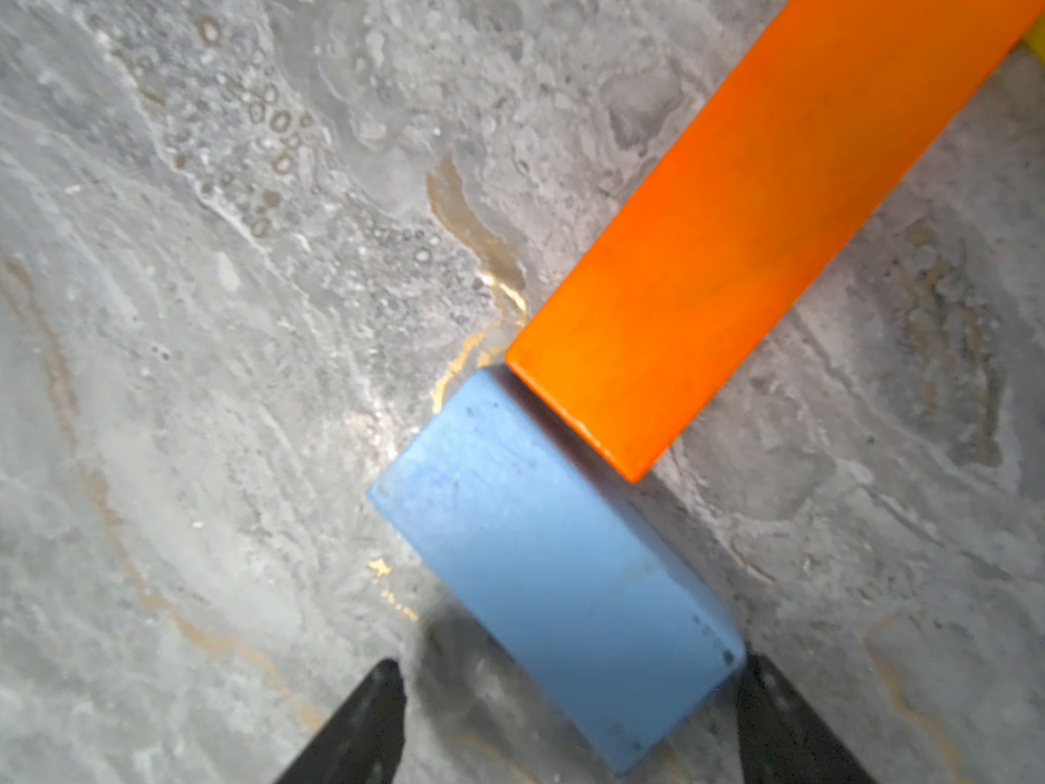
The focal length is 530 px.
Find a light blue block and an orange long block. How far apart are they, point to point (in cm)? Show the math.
Light blue block: pixel (497, 494), depth: about 8.3 cm
Orange long block: pixel (908, 12), depth: about 7.5 cm
Offset in the image plane: about 8.9 cm
Depth offset = 8.3 - 7.5 = 0.8 cm
Distance = sqrt(offset in the image plane^2 + depth offset^2) = sqrt(8.9^2 + 0.8^2) = 8.9 cm
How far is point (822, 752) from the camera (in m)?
0.07
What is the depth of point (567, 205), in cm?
9.5
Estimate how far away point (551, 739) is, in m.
0.10
